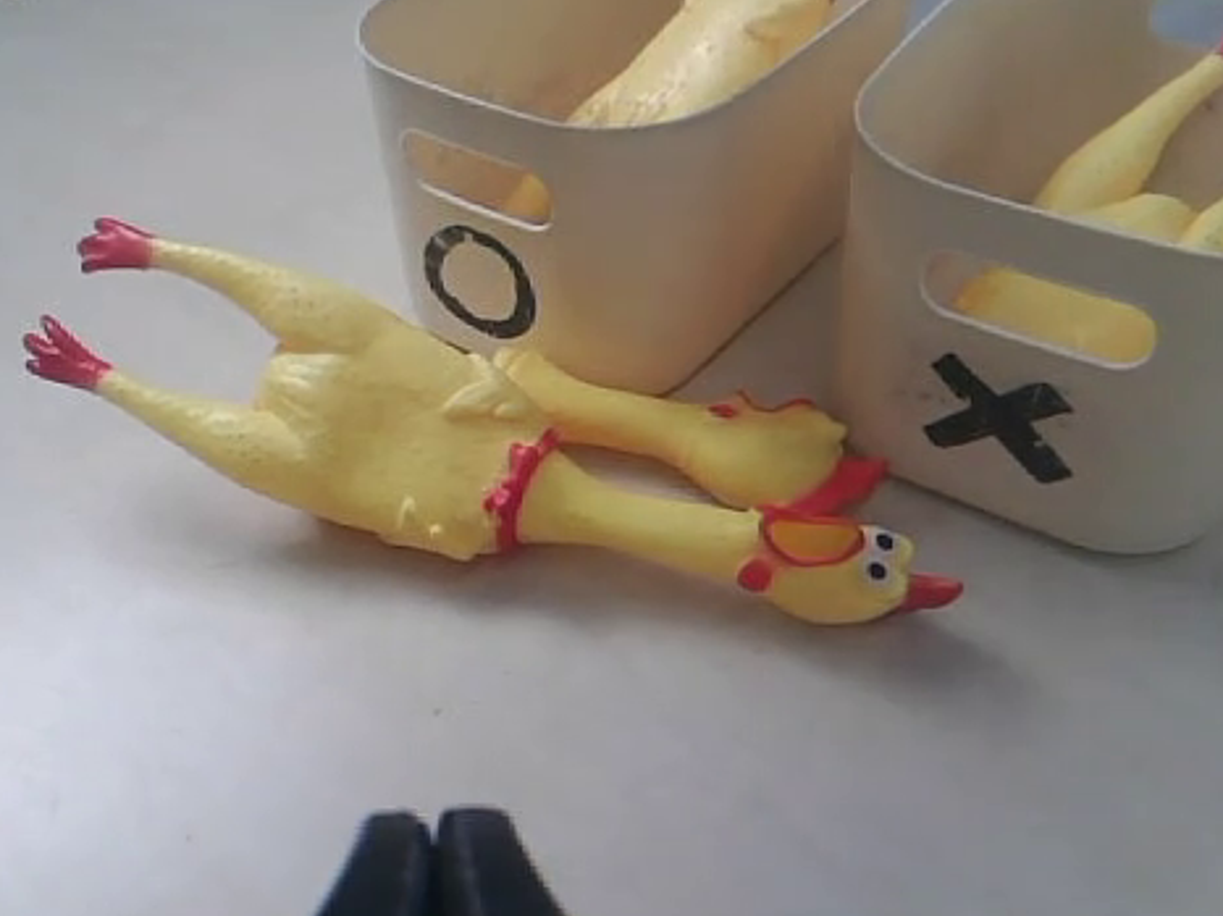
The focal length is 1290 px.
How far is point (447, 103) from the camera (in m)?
0.507
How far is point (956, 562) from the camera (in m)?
0.504
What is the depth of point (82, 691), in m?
0.503
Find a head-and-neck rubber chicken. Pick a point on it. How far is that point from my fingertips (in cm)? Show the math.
Where the fingertips would meet: at (428, 904), depth ≈ 12.0 cm
Head-and-neck rubber chicken: at (376, 429), depth ≈ 50.8 cm
Ahead = object depth - fingertip depth = 50.8 - 12.0 = 38.8 cm
Right of the fingertips ≈ -2.2 cm
Down from the fingertips ≈ -8.4 cm
Straight-line distance = √(ahead² + right² + down²) = √(38.8² + (-2.2)² + (-8.4)²) = 39.8 cm
